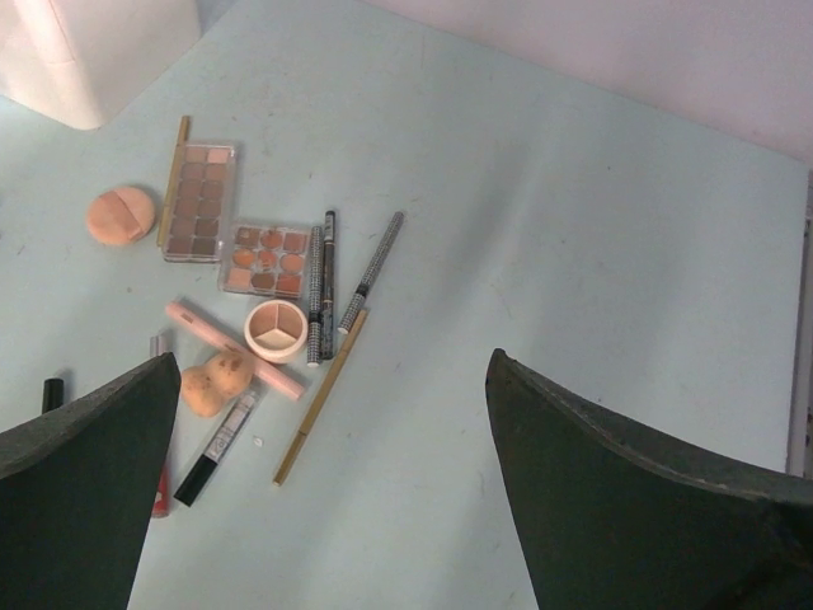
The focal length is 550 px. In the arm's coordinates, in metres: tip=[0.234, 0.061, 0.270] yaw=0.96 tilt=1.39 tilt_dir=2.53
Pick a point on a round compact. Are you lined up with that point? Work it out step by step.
Round compact: pixel (277, 329)
Going straight down, the gripper lands at: (313, 510)
Error right in the picture ≈ -0.031 m
Error up in the picture ≈ 0.131 m
Picture right, in the arm's axes = (cos(yaw), sin(yaw)) = (cos(0.96), sin(0.96)) = (0.574, 0.819)
Picture up, in the arm's axes = (-sin(yaw), cos(yaw)) = (-0.819, 0.574)
Move = error right × picture right + error up × picture up = -0.031 × (0.574, 0.819) + 0.131 × (-0.819, 0.574) = (-0.125, 0.050) m
Goal = tip + move = (0.234, 0.061) + (-0.125, 0.050) = (0.109, 0.111) m
Distance to move = √((-0.125)² + 0.050²) = 0.135 m
Lined up (within 0.02 m)? 0.135 ≥ 0.02, so no
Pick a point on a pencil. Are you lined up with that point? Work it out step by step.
Pencil: pixel (360, 323)
Going straight down, the gripper lands at: (313, 510)
Error right in the picture ≈ 0.035 m
Error up in the picture ≈ 0.143 m
Picture right, in the arm's axes = (cos(yaw), sin(yaw)) = (cos(0.96), sin(0.96)) = (0.574, 0.819)
Picture up, in the arm's axes = (-sin(yaw), cos(yaw)) = (-0.819, 0.574)
Move = error right × picture right + error up × picture up = 0.035 × (0.574, 0.819) + 0.143 × (-0.819, 0.574) = (-0.097, 0.111) m
Goal = tip + move = (0.234, 0.061) + (-0.097, 0.111) = (0.137, 0.172) m
Distance to move = √((-0.097)² + 0.111²) = 0.147 m
Lined up (within 0.02 m)? 0.147 ≥ 0.02, so no
